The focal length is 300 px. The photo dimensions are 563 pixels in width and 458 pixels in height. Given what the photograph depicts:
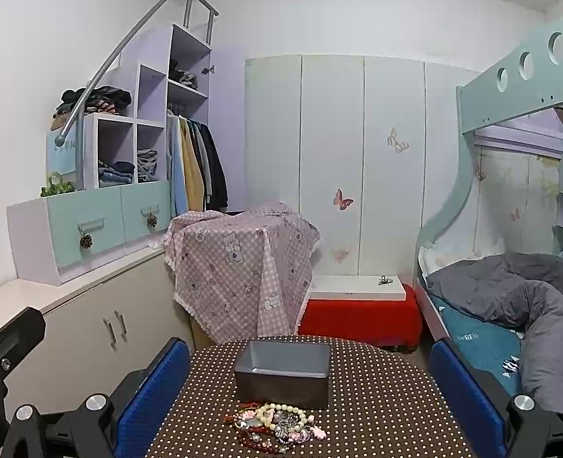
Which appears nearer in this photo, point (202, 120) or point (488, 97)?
point (488, 97)

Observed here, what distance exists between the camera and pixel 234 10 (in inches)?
68.73

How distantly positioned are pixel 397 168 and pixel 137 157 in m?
1.455

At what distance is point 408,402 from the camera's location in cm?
38.0

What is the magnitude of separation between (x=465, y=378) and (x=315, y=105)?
1900 millimetres

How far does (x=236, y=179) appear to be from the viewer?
6.166 feet

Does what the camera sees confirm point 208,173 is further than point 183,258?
Yes

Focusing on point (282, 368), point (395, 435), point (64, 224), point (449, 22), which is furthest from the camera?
point (449, 22)

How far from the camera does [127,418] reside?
6.0 cm

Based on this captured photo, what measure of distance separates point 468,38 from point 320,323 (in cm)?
216.4

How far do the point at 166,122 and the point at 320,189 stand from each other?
1007 millimetres

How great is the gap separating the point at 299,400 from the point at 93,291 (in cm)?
78.3

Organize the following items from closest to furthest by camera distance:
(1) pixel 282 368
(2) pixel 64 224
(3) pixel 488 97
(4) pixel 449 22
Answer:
1. (1) pixel 282 368
2. (2) pixel 64 224
3. (3) pixel 488 97
4. (4) pixel 449 22

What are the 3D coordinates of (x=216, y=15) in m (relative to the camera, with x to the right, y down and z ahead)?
(-0.520, -1.585, 1.770)

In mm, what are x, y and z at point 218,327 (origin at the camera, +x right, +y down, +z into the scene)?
(-297, 449, 1310)

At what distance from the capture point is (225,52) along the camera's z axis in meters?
1.746

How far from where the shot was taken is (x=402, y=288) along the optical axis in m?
1.628

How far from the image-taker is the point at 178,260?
128.6 centimetres

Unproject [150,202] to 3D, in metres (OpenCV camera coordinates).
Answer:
(-0.606, -0.129, 1.292)

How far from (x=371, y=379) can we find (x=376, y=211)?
1.478 meters

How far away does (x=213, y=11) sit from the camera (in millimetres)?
1679

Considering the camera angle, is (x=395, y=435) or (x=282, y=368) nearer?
(x=395, y=435)

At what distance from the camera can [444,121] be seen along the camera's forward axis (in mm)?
1607
